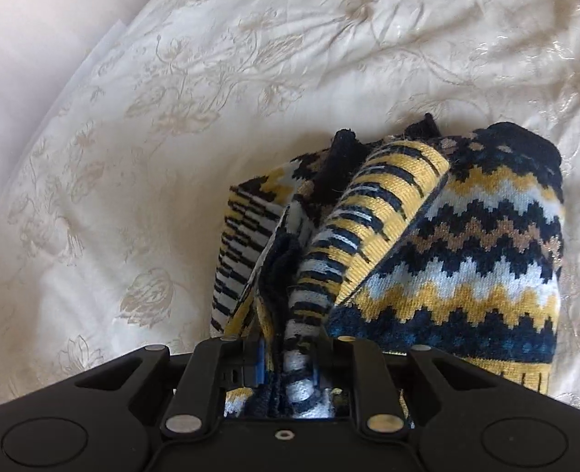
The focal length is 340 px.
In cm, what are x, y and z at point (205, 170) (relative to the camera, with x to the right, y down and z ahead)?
(-7.6, -5.9, 29.5)

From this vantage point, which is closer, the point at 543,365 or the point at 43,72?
the point at 543,365

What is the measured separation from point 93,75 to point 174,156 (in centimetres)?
32.5

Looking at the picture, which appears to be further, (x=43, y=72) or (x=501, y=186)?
(x=43, y=72)

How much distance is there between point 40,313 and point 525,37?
0.584 m

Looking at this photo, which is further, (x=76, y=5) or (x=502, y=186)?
(x=76, y=5)

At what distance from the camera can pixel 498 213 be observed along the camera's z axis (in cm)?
15.3

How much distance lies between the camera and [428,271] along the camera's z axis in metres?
0.159

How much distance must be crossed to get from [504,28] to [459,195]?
0.784 ft

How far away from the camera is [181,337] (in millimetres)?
246

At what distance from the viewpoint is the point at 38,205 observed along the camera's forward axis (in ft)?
1.199

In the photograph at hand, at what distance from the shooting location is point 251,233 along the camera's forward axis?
0.245 metres

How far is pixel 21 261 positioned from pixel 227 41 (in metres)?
0.385

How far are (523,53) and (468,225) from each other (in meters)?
0.217

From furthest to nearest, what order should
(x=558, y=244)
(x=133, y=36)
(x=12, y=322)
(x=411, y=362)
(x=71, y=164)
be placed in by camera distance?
(x=133, y=36) → (x=71, y=164) → (x=12, y=322) → (x=558, y=244) → (x=411, y=362)

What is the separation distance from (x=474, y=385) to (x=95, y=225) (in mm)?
350

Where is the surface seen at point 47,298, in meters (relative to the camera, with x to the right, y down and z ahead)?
(-0.265, 0.066, 0.300)

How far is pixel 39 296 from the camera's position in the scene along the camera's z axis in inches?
12.03

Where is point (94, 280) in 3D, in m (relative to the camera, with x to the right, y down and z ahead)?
(-0.188, 0.041, 0.289)

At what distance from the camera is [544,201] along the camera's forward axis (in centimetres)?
15.0

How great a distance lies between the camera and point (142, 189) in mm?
313

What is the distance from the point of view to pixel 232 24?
0.380m

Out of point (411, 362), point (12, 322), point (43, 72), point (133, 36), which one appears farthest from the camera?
point (43, 72)
